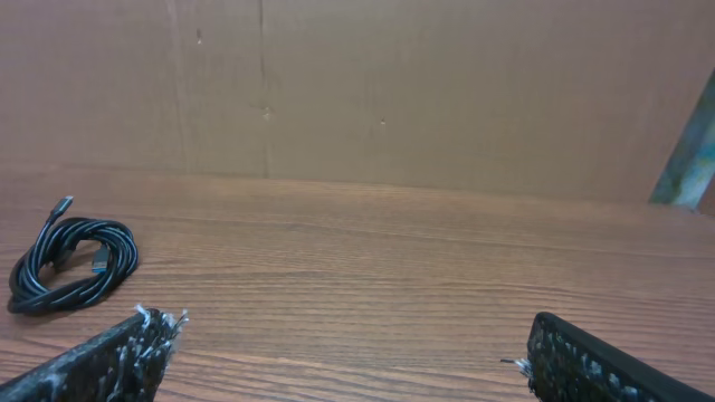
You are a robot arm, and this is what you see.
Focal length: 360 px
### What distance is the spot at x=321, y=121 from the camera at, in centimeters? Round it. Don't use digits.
fifty-nine centimetres

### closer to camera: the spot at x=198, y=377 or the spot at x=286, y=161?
the spot at x=198, y=377

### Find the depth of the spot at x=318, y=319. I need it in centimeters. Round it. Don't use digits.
thirty-four centimetres

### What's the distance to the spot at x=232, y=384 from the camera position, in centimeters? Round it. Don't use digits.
twenty-eight centimetres

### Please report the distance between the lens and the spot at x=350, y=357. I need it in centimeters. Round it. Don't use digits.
thirty-one centimetres

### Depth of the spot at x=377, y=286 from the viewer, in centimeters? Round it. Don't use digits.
thirty-nine centimetres

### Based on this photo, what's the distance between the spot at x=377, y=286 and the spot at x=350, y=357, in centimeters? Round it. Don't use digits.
ten centimetres

